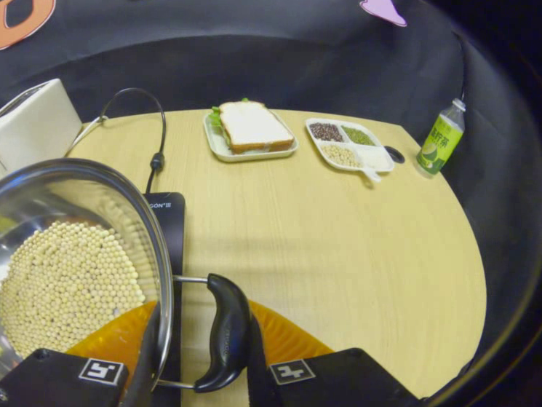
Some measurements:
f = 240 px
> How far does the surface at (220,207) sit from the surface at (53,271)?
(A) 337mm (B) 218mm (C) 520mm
(B)
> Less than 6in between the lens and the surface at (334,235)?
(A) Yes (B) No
(B)
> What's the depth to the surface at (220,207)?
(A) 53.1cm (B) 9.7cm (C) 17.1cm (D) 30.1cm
(D)
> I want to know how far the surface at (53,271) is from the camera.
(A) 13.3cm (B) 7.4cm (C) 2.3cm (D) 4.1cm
(A)
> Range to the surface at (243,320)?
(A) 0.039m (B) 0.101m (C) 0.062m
(B)
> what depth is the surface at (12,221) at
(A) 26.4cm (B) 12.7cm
(B)
